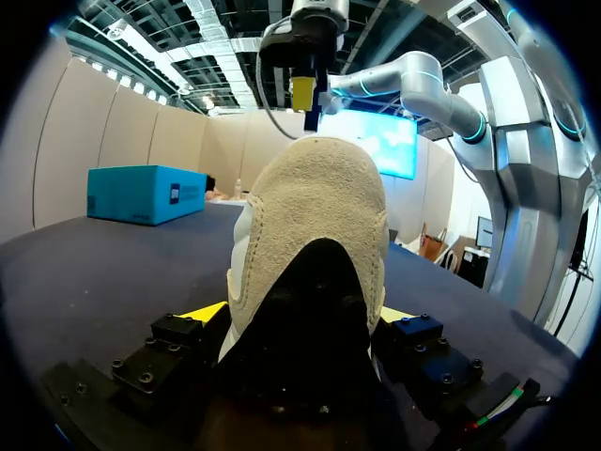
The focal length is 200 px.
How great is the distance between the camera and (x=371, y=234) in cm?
8.3

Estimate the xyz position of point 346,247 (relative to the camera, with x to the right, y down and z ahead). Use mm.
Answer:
(19, 7, 80)

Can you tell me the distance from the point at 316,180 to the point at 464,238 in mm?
2835

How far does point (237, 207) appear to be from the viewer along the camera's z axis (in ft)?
3.092

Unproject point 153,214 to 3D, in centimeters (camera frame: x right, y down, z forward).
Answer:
(-33.1, -3.6, 36.5)

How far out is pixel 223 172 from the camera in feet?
8.005

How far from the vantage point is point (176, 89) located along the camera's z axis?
12.099 feet

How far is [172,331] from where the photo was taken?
61 millimetres

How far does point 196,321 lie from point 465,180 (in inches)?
131.74

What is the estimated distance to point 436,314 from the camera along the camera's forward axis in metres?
0.169

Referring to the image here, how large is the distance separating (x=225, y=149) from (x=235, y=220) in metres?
2.222

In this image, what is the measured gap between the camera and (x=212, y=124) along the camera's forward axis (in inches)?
93.05

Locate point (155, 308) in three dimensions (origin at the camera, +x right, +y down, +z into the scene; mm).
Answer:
(-121, 66, 126)

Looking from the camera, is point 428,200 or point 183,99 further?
point 183,99

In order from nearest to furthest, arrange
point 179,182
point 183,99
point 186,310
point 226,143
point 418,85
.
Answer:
point 186,310 → point 418,85 → point 179,182 → point 226,143 → point 183,99

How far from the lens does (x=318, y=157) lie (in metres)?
0.085

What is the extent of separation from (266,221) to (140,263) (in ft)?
0.735

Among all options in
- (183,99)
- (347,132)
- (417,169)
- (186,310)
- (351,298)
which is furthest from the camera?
(183,99)

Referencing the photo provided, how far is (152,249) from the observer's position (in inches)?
9.64

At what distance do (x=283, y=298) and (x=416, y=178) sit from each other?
100.84 inches

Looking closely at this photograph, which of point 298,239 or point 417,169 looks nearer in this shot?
point 298,239

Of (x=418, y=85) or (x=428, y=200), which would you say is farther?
(x=428, y=200)

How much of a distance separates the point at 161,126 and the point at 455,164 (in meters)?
4.225
